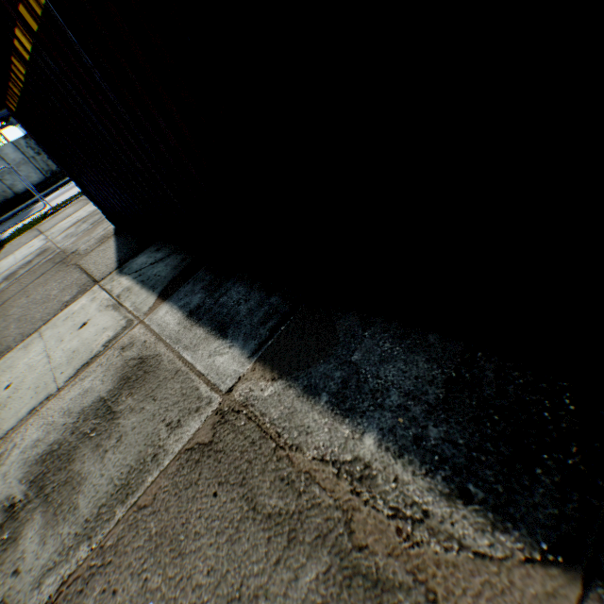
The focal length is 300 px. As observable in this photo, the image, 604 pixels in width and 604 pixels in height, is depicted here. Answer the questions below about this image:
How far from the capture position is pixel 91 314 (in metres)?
4.21

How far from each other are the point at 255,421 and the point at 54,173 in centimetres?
3108

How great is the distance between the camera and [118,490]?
6.75ft

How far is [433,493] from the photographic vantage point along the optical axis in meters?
1.39

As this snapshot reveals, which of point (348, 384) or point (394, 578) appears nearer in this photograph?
point (394, 578)

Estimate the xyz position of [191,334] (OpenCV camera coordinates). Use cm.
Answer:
(-109, 32, 298)

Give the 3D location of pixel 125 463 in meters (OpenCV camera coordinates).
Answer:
(-1.28, 1.17, 2.19)

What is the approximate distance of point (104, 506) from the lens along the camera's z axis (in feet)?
6.61

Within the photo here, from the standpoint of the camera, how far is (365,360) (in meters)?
2.02

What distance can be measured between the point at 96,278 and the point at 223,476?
470 cm

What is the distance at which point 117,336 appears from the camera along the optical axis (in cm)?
351

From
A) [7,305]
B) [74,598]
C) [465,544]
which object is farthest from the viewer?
[7,305]

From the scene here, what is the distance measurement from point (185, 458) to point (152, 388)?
863 mm

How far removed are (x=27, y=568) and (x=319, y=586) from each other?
1.96m

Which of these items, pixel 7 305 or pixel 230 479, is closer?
pixel 230 479

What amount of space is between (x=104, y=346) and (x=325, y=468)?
119 inches

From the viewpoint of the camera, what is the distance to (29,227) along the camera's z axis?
12.5 meters

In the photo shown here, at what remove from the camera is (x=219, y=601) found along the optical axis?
4.66 feet

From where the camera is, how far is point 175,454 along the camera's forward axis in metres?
2.08

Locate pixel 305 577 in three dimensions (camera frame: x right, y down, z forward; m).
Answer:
(0.01, 1.24, 1.36)

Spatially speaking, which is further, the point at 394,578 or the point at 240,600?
the point at 240,600

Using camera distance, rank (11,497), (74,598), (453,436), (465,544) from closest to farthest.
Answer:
(465,544) < (453,436) < (74,598) < (11,497)

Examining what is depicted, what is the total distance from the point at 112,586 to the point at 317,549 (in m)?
1.20
